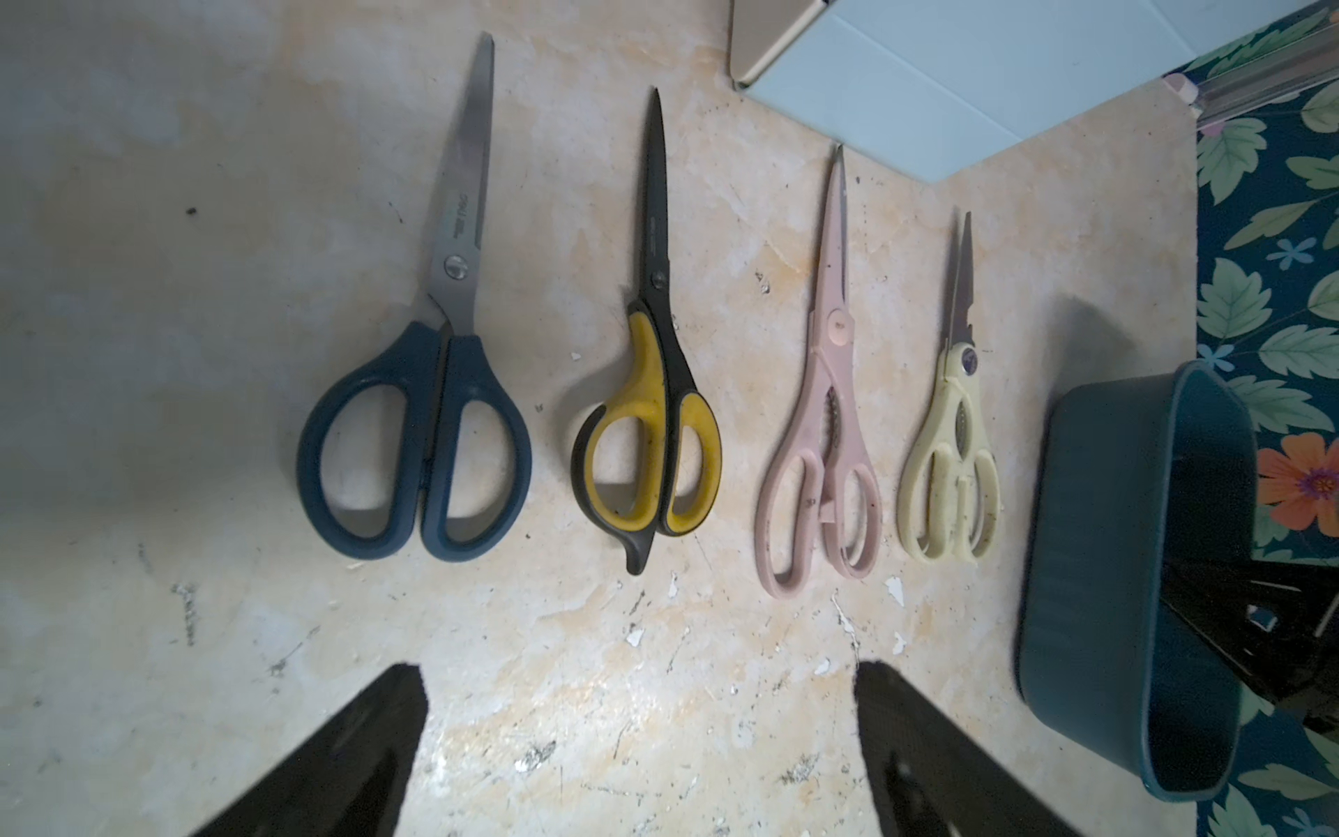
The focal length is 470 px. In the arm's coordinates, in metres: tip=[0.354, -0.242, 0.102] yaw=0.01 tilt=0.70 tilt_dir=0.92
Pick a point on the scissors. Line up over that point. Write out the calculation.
Scissors: pixel (439, 385)
Spot straight below the gripper: (544, 581)
Gap right in the picture ≈ -0.037 m
Gap up in the picture ≈ 0.064 m
Picture right, in the arm's axes = (cos(yaw), sin(yaw)) = (cos(0.01), sin(0.01)) = (1.000, 0.010)
Picture up, in the arm's axes = (-sin(yaw), cos(yaw)) = (-0.010, 1.000)
Move = gap right × picture right + gap up × picture up = -0.037 × (1.000, 0.010) + 0.064 × (-0.010, 1.000) = (-0.038, 0.064) m
New position = tip + move = (0.354, -0.242) + (-0.038, 0.064) = (0.316, -0.178) m
Distance to move = √((-0.038)² + 0.064²) = 0.074 m
Already lined up (within 0.02 m)? 0.074 ≥ 0.02, so no
